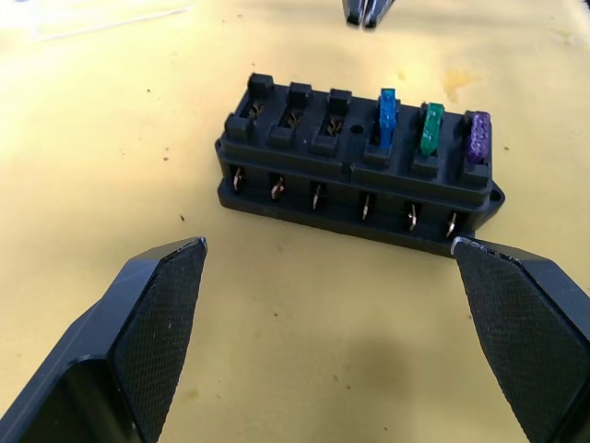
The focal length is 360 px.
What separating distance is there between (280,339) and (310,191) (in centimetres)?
5.2

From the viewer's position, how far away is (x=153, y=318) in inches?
2.69

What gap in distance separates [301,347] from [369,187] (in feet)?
0.182

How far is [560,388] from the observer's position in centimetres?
6.1

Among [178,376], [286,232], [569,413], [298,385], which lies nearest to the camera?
[569,413]

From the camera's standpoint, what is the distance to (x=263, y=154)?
0.409ft

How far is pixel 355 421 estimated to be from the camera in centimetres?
9.9

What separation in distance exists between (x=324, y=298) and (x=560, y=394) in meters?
0.070

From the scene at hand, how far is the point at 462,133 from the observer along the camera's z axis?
0.408 feet

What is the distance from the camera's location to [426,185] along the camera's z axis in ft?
0.377

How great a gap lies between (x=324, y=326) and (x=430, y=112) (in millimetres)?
79

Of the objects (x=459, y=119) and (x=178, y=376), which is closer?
(x=178, y=376)

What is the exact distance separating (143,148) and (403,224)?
0.116 m

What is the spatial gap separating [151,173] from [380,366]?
4.58 inches

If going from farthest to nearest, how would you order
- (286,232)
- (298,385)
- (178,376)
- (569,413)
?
(286,232) → (298,385) → (178,376) → (569,413)

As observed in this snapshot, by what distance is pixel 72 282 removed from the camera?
4.91 inches

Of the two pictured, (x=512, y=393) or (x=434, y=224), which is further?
(x=434, y=224)

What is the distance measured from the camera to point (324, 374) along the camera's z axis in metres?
0.107

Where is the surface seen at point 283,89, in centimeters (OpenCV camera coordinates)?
(-0.4, -5.1, 13.8)

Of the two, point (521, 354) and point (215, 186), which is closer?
point (521, 354)

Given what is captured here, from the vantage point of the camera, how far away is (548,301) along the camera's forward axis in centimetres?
6.5

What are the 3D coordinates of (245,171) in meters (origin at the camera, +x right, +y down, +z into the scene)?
(-0.017, -0.019, 0.133)

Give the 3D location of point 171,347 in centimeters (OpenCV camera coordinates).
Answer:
(-2.6, 2.6, 7.6)
